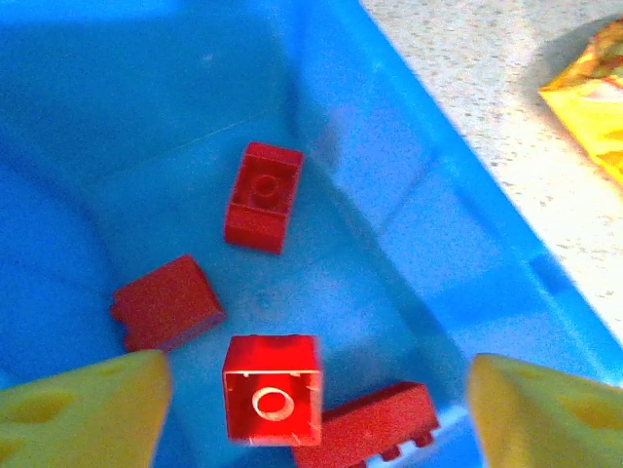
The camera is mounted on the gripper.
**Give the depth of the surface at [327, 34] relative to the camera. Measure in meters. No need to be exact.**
0.15 meters.

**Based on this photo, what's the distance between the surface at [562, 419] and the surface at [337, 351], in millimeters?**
144 millimeters.

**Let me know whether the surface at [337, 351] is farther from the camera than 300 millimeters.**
No.

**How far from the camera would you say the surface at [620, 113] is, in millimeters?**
237 millimeters.

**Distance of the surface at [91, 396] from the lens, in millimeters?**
68 millimeters.

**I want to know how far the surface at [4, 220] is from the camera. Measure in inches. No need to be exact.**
5 inches.

